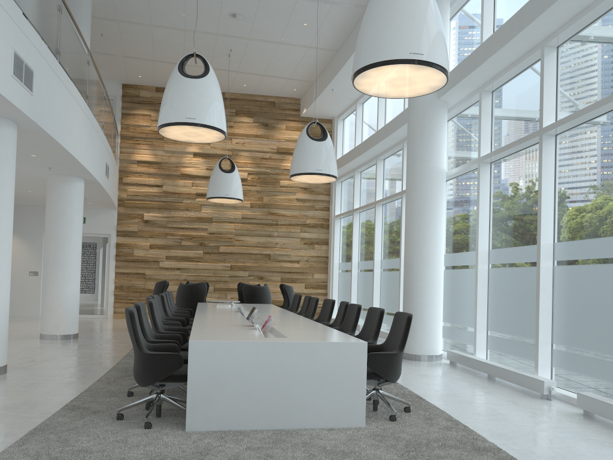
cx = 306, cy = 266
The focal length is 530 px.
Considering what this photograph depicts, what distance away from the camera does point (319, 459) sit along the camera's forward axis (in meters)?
3.70

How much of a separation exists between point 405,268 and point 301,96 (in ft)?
28.6

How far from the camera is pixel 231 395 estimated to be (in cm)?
433

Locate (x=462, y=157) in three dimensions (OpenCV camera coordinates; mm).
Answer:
(2640, -1854, 8986)

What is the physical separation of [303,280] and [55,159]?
28.0 feet

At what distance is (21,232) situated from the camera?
14.7m

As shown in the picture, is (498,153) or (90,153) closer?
(498,153)

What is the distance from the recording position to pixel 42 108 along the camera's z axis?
6.78m

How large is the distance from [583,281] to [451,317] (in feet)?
11.2

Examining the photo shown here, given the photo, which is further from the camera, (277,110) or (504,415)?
(277,110)

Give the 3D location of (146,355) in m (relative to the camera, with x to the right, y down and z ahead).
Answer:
(-1.30, 0.72, 4.33)

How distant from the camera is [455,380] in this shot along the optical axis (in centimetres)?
701

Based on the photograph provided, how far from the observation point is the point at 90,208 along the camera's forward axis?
14941mm

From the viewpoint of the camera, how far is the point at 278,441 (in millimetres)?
4089

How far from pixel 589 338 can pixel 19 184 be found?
431 inches

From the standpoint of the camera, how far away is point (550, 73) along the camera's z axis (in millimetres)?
6509

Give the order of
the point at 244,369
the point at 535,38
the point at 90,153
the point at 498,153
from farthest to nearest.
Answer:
1. the point at 90,153
2. the point at 498,153
3. the point at 535,38
4. the point at 244,369

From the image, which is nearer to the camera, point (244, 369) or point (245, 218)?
point (244, 369)

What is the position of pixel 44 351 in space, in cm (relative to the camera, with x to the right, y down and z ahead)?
(-417, 134, 845)

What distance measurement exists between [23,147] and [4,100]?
7.60ft

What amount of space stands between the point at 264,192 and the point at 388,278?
17.4ft

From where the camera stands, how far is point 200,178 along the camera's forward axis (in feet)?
50.7

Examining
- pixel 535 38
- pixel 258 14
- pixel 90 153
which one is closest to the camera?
pixel 535 38
